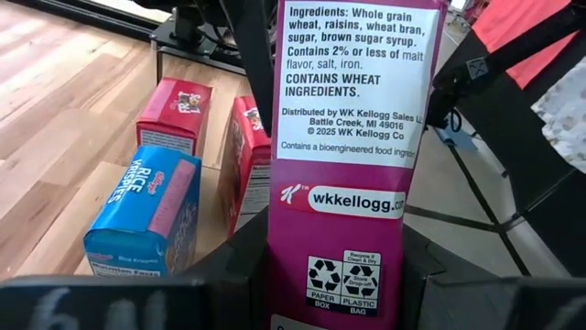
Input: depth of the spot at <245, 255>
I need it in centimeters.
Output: 6.7 cm.
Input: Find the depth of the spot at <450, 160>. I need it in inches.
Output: 94.1 in.
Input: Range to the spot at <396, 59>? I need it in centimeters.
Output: 6.9 cm.
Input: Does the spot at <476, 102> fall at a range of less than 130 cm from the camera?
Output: No.
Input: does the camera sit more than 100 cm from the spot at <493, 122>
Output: Yes.
